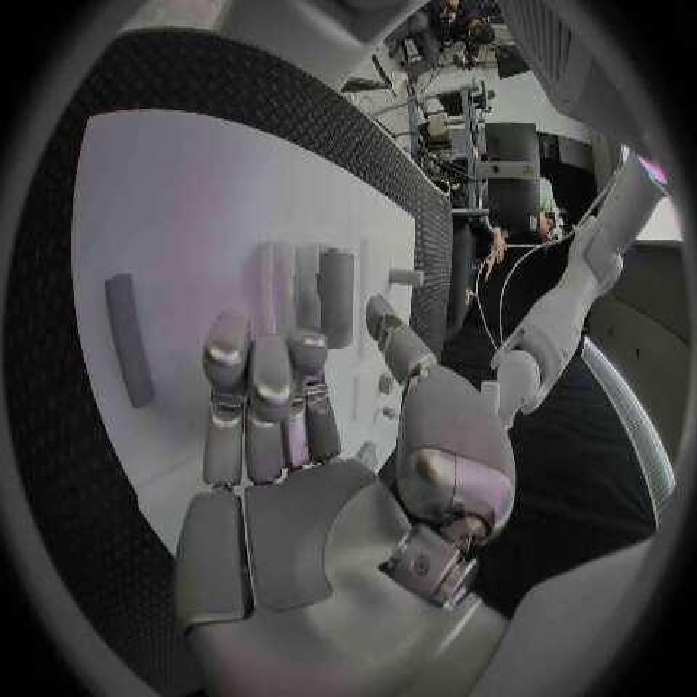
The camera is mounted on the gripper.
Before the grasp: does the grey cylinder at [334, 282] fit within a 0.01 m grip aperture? No
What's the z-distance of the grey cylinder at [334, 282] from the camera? 0.136 m
